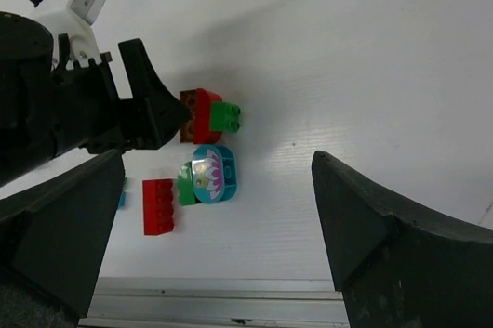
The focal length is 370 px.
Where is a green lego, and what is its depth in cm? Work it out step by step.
Location: (225, 113)
Endpoints: (224, 131), (226, 102)
Size in the image = √((226 − 224)² + (131 − 102)²) = 29 px
True size ≈ 3.1 cm
Distance = focal length × true size / size in the image = 370 × 3.1 / 29 = 39.6 cm
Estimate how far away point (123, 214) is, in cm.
47.6
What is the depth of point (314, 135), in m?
0.376
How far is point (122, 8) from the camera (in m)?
0.518
